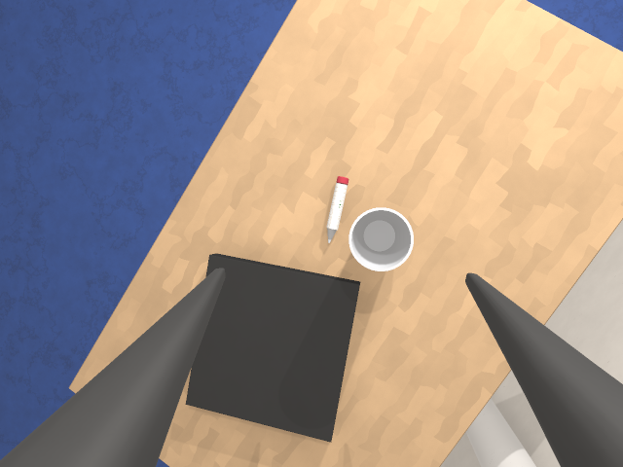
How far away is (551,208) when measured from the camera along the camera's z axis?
496 mm

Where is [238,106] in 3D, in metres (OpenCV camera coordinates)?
(-0.102, -0.179, 0.556)

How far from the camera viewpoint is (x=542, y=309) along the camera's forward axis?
50.2 centimetres

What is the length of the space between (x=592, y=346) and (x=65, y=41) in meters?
1.901

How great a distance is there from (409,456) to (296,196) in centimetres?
38.7

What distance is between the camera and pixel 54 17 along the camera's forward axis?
1.477 meters

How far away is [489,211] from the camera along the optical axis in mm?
508

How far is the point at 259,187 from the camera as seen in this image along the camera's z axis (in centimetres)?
55.5

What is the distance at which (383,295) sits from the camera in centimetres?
53.2

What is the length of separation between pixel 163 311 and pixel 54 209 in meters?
1.207

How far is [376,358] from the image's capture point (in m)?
0.536

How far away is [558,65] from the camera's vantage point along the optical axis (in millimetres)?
490

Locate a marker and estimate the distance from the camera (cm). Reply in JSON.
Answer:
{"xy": [337, 206], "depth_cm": 52.2}

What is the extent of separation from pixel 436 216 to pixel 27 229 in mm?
1611

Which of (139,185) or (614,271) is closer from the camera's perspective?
(614,271)

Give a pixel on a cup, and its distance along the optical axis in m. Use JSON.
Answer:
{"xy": [381, 239], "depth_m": 0.527}

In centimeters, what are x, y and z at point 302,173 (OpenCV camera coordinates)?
(-1.3, -8.3, 54.5)

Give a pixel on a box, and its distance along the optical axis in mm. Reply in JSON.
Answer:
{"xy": [274, 346], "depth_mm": 530}

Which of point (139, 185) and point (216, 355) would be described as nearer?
point (216, 355)

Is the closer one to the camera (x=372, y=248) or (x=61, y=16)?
(x=372, y=248)
